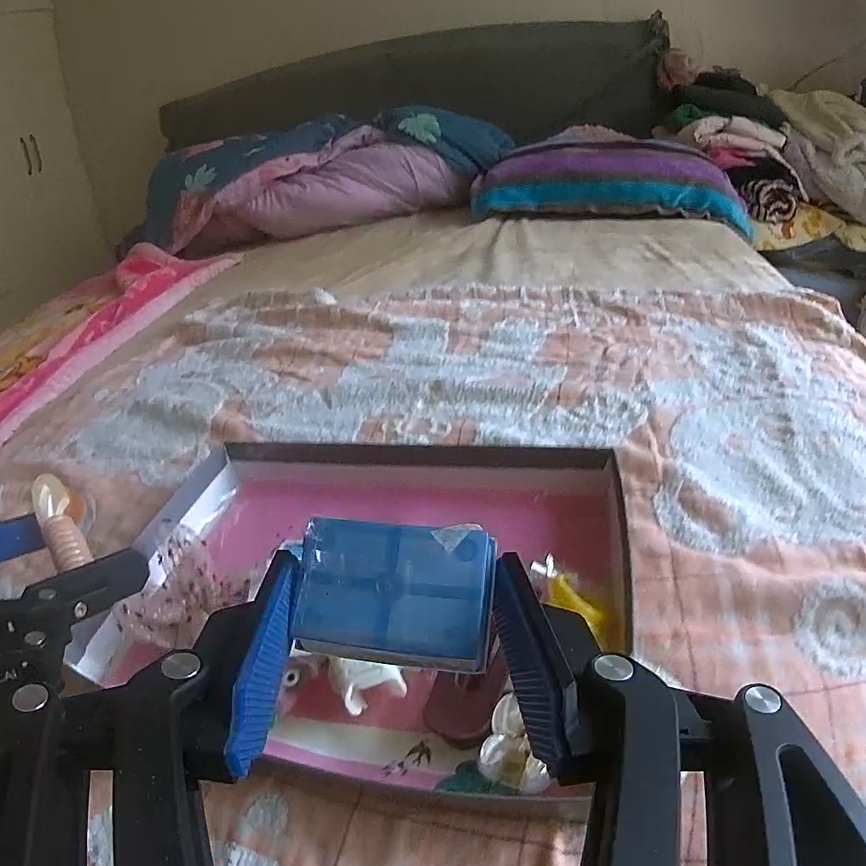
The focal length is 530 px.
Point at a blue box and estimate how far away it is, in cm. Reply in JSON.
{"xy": [402, 594], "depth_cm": 10.6}
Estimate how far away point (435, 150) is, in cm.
114.3
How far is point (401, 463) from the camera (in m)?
0.370
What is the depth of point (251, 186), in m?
1.171
